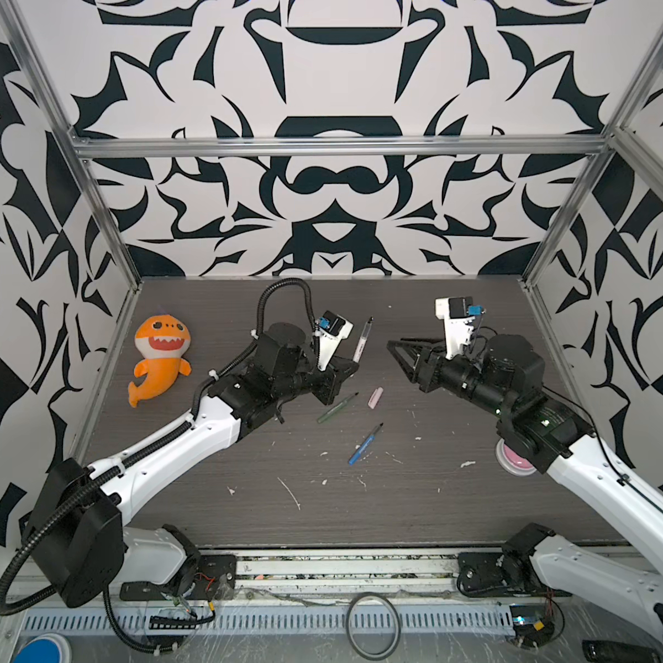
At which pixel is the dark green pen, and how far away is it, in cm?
(327, 414), 95.8 cm
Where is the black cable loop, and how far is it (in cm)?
(399, 626), 69.0 cm
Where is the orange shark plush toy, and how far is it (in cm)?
(162, 341), 98.5 cm
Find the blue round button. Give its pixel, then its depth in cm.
(41, 647), 66.6 cm
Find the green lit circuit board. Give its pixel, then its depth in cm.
(527, 620), 71.7 cm
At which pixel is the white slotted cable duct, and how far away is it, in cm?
(367, 622), 70.9 cm
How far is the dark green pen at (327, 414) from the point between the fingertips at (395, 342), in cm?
32.7
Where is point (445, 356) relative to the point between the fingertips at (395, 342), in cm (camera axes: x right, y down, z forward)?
5.8, 1.8, -8.4
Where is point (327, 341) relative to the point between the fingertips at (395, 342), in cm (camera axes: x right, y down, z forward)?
-11.4, -0.2, -1.6
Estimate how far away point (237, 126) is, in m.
0.945
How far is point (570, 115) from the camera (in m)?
0.937
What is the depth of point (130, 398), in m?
0.946
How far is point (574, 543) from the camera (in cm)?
61.9
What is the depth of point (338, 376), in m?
0.671
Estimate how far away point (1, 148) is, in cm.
76.4
